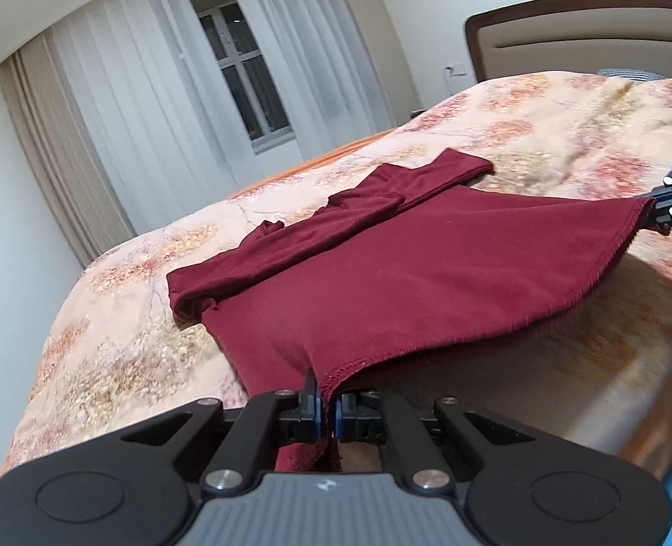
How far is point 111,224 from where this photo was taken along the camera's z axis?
2332 millimetres

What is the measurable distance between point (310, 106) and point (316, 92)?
150 mm

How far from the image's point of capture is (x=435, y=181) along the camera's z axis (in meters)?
0.523

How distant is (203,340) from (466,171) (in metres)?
0.453

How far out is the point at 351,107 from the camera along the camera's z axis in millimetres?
2783

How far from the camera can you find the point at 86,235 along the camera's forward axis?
2.259 metres

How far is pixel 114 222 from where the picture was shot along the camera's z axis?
2338mm

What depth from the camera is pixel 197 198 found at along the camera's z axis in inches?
101.89

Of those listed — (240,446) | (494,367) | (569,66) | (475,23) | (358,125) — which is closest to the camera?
(240,446)

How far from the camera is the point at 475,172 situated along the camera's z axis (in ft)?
1.708

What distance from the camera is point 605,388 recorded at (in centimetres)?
17.4

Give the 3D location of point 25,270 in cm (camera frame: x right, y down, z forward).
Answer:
(-181.7, -4.1, 147.2)

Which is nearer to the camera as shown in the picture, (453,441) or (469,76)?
(453,441)

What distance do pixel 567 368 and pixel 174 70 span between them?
291.3cm

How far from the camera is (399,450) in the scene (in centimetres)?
6.6

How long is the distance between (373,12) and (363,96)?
83.0 centimetres

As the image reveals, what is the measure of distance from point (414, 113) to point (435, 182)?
85.78 inches

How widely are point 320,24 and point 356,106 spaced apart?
805 millimetres

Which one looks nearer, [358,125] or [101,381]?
[101,381]

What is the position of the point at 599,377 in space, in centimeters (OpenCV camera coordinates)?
(18.0, 6.8, 18.2)

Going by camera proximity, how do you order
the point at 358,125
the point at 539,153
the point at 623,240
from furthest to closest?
the point at 358,125
the point at 539,153
the point at 623,240

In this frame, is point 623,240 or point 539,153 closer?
point 623,240

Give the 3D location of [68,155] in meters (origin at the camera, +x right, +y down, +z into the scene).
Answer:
(-2.030, -0.935, 2.014)
